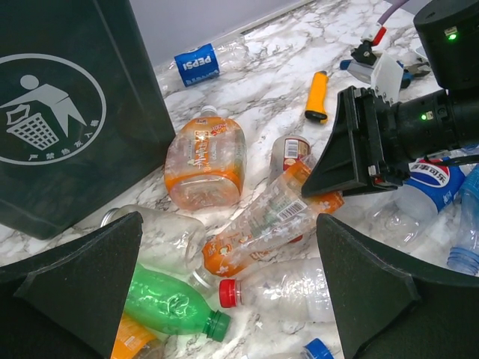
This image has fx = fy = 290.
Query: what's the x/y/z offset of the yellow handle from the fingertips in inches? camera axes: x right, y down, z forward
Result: (5.0, -5.3, 13.1)
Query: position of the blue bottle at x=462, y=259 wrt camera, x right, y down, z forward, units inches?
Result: (9.8, 3.4, 12.9)
